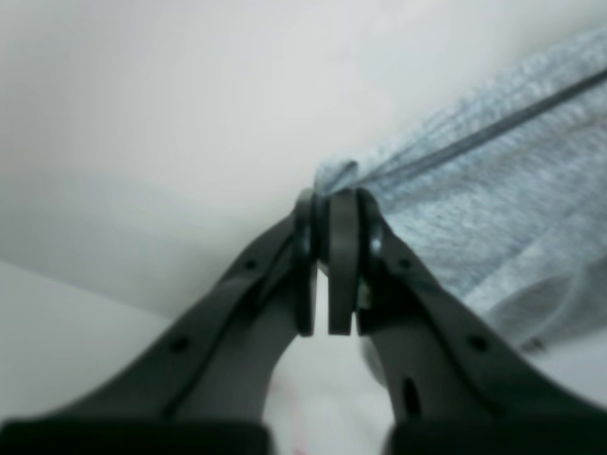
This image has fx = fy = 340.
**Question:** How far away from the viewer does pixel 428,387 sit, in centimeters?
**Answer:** 6.7

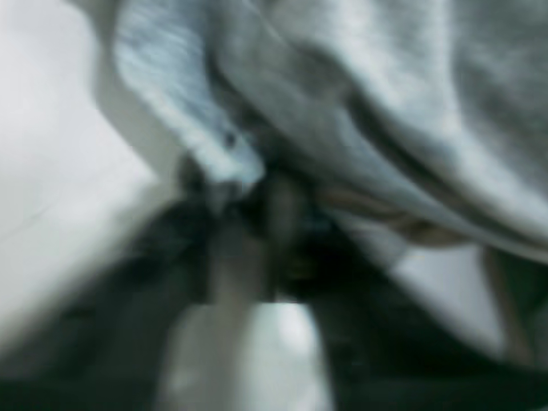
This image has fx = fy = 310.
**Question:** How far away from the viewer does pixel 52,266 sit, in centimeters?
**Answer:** 10.7

